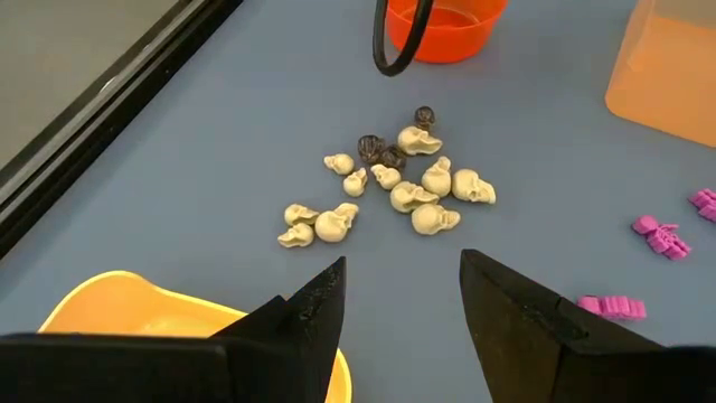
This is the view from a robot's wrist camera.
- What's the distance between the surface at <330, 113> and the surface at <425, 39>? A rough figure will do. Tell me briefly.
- Looks like 11 cm.
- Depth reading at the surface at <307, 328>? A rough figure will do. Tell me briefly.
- The surface at <307, 328> sits about 6 cm away.
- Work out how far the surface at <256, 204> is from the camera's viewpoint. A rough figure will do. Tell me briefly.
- About 28 cm from the camera.
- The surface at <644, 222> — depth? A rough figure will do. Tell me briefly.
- I'd say 25 cm.
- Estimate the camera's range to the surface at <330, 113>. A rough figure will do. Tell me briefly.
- 32 cm.
